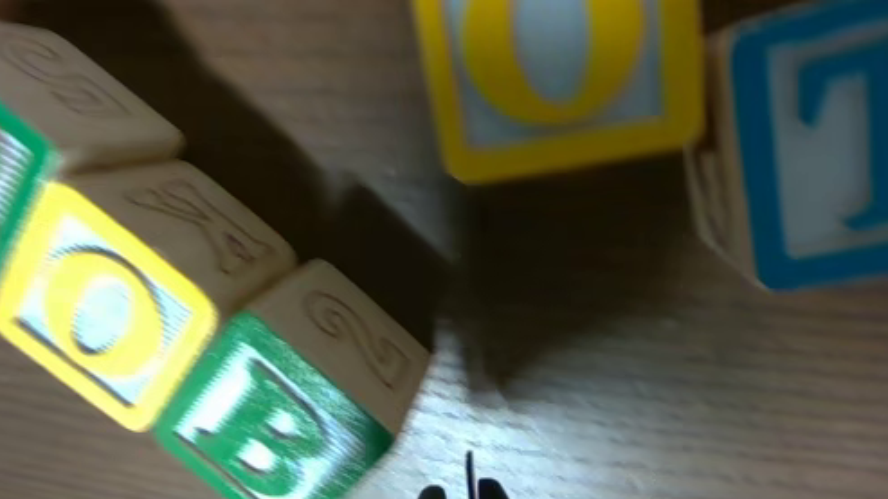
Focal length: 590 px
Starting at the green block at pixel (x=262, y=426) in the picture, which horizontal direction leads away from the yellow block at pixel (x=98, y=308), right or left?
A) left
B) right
B)
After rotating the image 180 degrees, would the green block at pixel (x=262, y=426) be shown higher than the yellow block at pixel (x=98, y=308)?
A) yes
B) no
A)
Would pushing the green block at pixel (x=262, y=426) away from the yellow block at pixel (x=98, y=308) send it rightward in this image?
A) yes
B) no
A)
